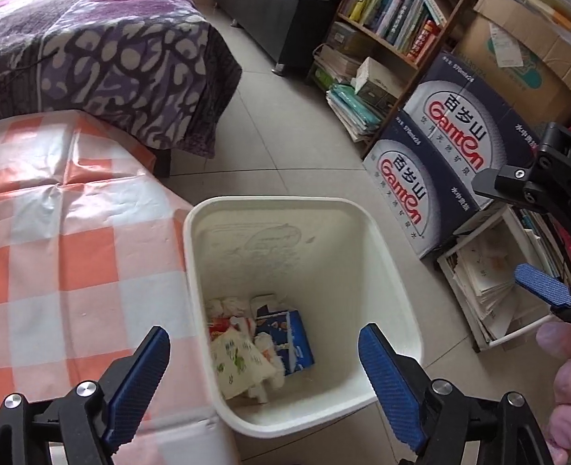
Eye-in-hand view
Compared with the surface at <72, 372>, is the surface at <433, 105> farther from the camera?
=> Yep.
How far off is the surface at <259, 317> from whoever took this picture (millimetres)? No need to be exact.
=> 464 mm.
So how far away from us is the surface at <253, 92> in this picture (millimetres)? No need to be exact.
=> 946 mm.
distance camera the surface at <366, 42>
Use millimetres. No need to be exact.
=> 868 mm.
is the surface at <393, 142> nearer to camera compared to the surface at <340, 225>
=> Nope.
